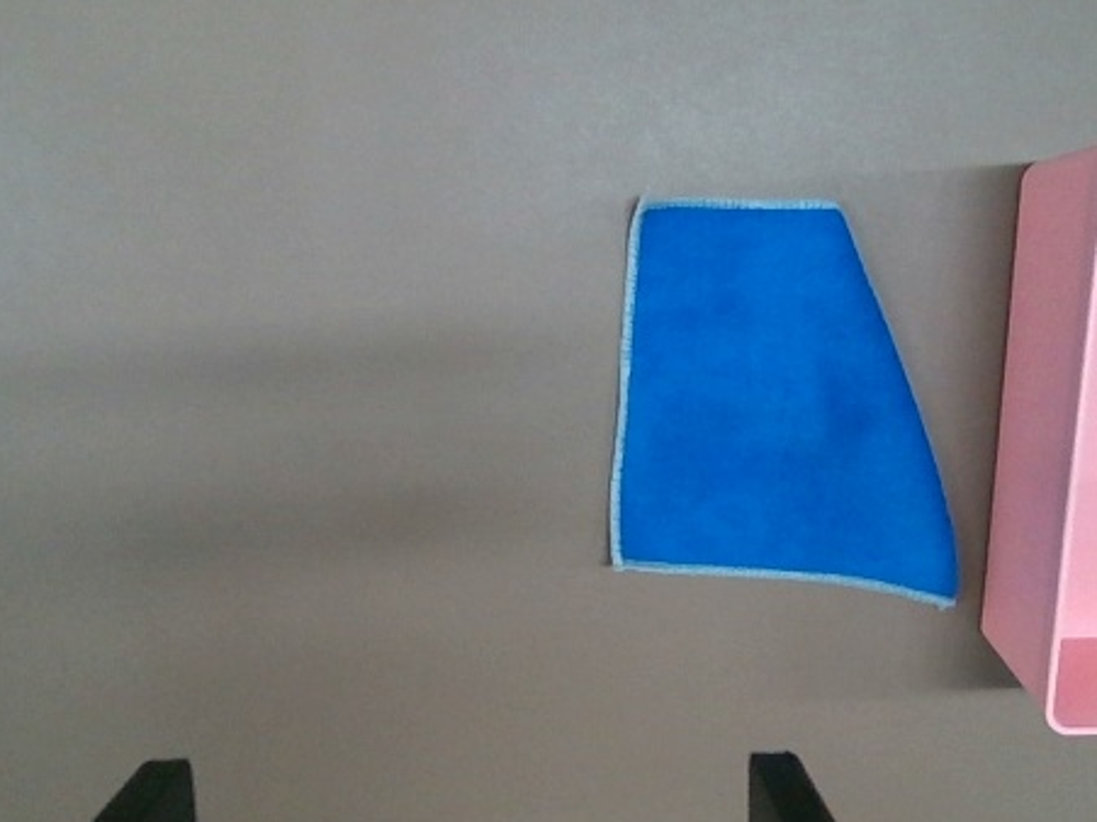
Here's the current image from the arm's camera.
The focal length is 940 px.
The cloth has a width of 183 mm.
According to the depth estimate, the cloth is 580 mm from the camera.
